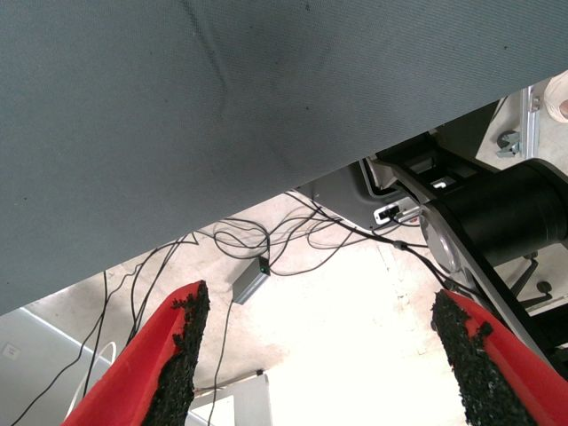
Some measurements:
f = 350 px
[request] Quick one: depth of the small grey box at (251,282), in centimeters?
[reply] 136.7
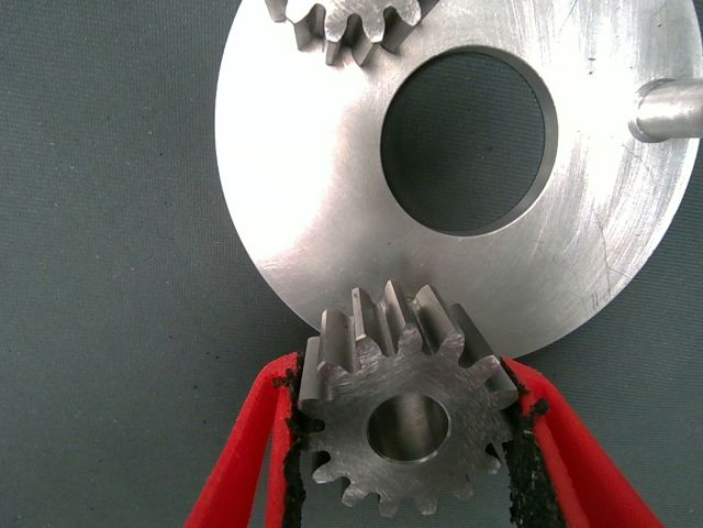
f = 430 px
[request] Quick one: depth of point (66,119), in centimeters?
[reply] 11.2
